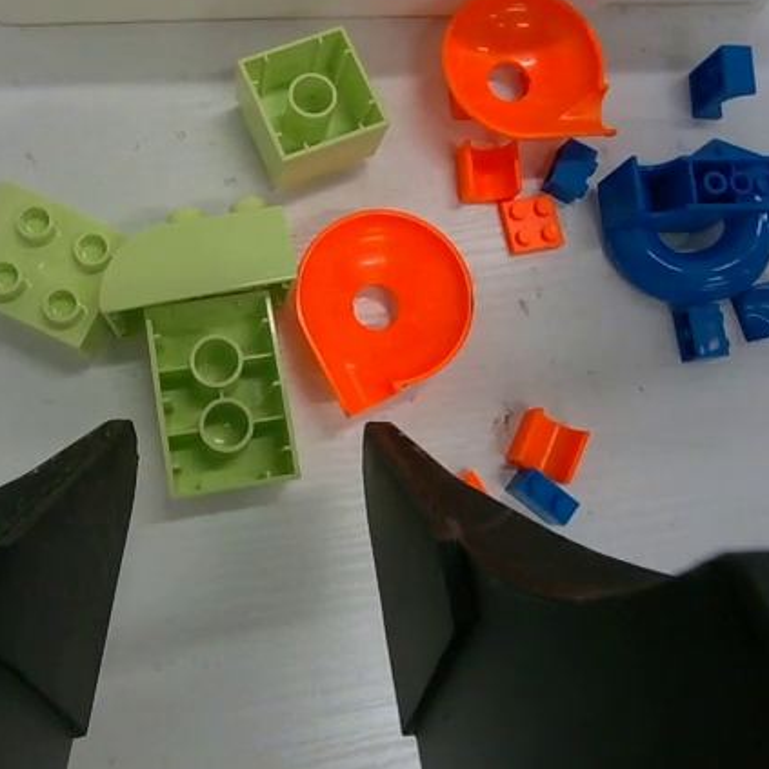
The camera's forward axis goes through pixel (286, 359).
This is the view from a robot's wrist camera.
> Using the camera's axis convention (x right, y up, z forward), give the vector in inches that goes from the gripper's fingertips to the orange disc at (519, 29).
2.9, 4.4, 2.2
